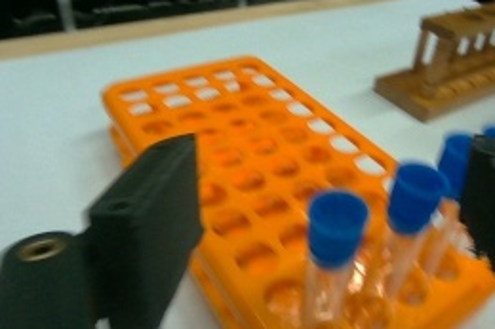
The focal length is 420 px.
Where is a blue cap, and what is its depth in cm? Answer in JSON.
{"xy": [339, 210], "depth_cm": 11.2}
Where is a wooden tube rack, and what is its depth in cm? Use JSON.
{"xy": [476, 63], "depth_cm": 45.2}
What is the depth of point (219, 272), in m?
0.17
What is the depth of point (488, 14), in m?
0.37
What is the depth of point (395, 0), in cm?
66.1
